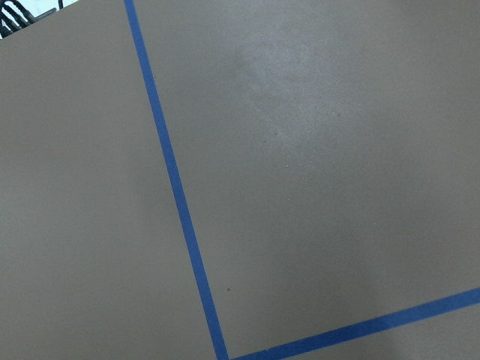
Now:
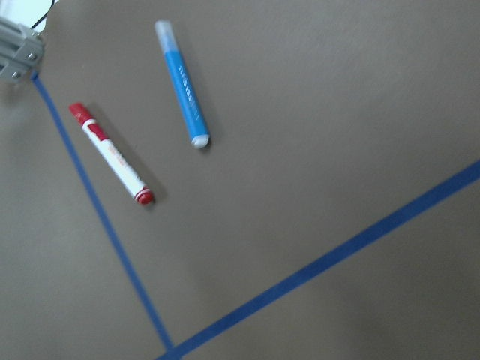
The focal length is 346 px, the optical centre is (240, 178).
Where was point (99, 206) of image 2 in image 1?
out of view
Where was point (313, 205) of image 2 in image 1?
out of view
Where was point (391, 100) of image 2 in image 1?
[86, 317]
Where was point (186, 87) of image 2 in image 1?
out of view
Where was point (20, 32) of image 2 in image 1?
out of view
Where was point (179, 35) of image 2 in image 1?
out of view
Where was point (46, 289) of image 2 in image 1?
out of view
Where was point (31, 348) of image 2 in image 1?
out of view
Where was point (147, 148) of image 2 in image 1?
out of view
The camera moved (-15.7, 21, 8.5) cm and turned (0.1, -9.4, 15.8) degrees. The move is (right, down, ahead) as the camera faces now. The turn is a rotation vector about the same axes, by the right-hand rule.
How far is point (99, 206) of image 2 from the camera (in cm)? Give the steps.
Same point in image 1: out of view, so can't triangulate
Estimated depth ~ 35.8 cm
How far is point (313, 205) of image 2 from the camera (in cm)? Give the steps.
Same point in image 1: out of view, so can't triangulate
Estimated depth ~ 26.4 cm
